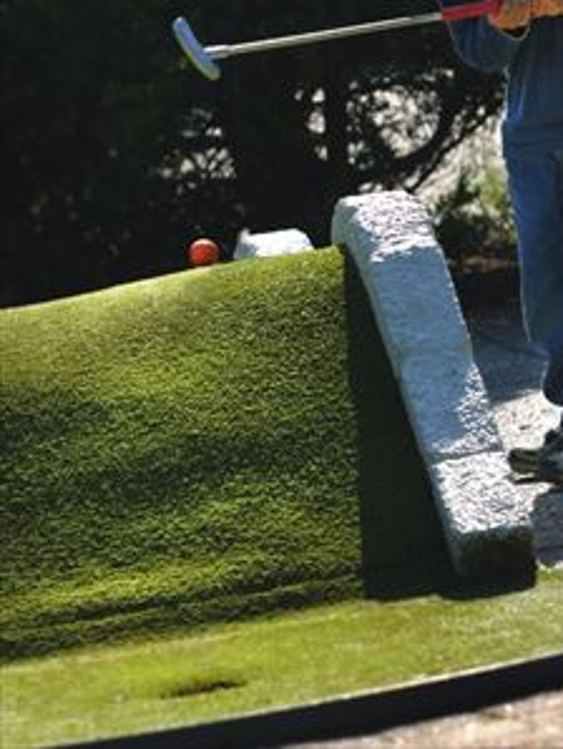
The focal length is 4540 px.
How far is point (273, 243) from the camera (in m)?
12.128
